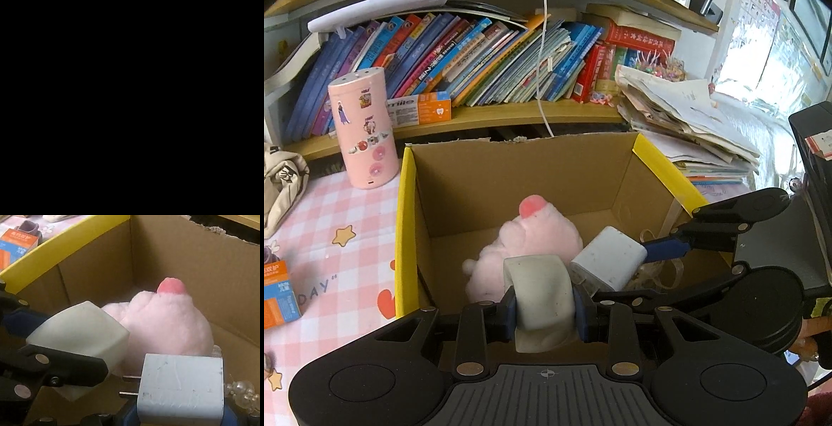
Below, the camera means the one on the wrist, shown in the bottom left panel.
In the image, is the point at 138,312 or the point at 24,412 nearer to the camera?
the point at 24,412

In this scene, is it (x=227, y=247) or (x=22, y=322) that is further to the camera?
(x=227, y=247)

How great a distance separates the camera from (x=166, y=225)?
0.225m

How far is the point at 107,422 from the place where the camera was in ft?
0.328

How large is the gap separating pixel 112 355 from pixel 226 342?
0.458 ft

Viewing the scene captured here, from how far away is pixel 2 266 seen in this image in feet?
1.173

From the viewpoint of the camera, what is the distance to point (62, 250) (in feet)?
0.678

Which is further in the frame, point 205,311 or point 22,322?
point 205,311

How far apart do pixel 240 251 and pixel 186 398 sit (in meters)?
0.128

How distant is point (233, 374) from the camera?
0.221 m

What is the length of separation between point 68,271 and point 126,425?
15.8 cm

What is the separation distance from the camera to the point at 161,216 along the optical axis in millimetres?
223

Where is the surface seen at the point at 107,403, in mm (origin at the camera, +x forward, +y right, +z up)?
(217, -22, -71)

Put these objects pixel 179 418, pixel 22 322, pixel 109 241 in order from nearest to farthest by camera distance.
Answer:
pixel 179 418 → pixel 22 322 → pixel 109 241

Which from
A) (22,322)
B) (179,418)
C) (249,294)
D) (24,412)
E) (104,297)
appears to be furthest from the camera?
(104,297)

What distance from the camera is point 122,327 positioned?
0.542 feet

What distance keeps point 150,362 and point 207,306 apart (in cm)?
12.7

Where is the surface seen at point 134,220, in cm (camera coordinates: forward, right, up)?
(24.9, 0.2, 10.1)

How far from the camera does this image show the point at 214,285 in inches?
9.00

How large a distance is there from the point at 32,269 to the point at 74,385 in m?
0.103

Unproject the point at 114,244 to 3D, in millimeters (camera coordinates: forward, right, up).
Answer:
(252, -17, 76)

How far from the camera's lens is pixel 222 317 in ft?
0.807

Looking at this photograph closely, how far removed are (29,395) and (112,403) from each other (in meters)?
0.137
